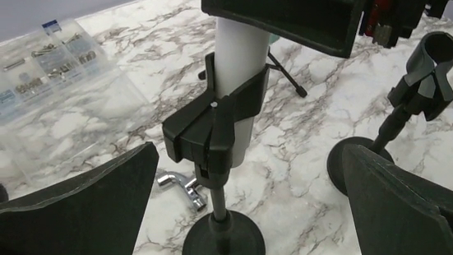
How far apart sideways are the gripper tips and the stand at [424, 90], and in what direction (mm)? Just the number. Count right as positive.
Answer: 166
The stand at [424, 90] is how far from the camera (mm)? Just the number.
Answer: 320
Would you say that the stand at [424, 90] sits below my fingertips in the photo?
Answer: no
